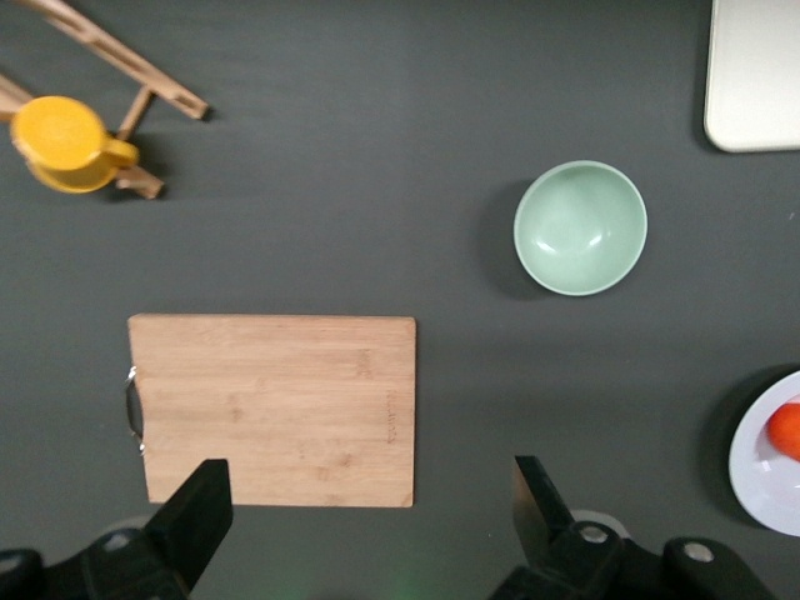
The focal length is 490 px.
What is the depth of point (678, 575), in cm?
9.3
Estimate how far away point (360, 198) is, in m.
0.540
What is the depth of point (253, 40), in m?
0.510
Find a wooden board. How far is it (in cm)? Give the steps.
Position in the image: (298, 399)
Edges: (143, 408), (414, 412)
Span in the image = sqrt((414 - 143)^2 + (412 - 408)^2) = 271 px
Physical span: about 32.6 cm
Distance from the camera = focal length * physical span / span in the image = 490 * 32.6 / 271 = 58.9 cm
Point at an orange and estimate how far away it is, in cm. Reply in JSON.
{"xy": [776, 431], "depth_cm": 55.9}
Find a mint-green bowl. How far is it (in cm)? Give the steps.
Position in the image: (581, 215)
Edges: (531, 276), (629, 178)
Span in the image = sqrt((629 - 531)^2 + (276 - 178)^2) = 139 px
Physical span: about 13.6 cm
Distance from the camera = focal length * physical span / span in the image = 490 * 13.6 / 139 = 47.9 cm
